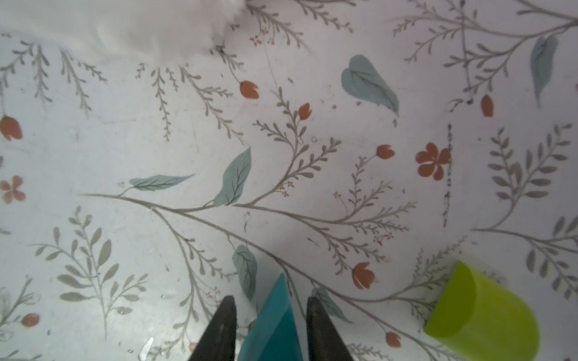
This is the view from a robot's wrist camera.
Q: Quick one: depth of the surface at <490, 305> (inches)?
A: 4.0 in.
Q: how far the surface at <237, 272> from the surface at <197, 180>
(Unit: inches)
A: 1.7 in.
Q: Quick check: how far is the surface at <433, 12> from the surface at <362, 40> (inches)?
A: 1.5 in.
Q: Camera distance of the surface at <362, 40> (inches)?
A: 4.5 in.
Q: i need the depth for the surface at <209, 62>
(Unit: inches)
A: 4.2 in.
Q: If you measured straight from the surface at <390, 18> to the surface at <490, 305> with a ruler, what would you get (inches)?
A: 5.0 in.
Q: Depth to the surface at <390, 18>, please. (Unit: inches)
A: 4.6 in.
